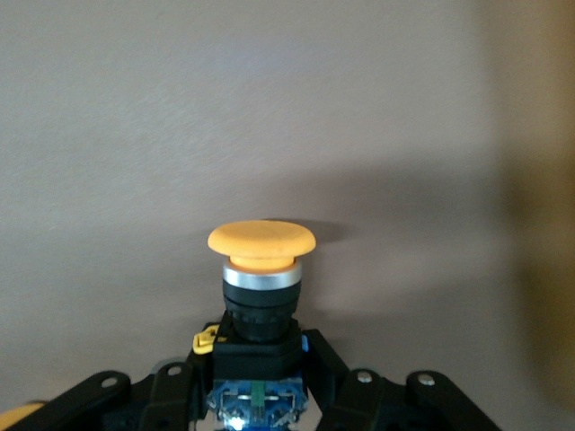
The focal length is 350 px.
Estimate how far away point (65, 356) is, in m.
0.181
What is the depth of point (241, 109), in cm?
15.1
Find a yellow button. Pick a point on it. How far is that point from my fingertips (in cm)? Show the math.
Where the fingertips would meet: pixel (266, 343), depth ≈ 16.4 cm
Yellow button: pixel (258, 246), depth ≈ 12.3 cm
Ahead = object depth - fingertip depth = 12.3 - 16.4 = -4.1 cm
Right of the fingertips ≈ 0.0 cm
Down from the fingertips ≈ -4.9 cm
Straight-line distance = √(ahead² + right² + down²) = √((-4.1)² + 0.0² + (-4.9)²) = 6.4 cm
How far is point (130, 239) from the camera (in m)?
0.166
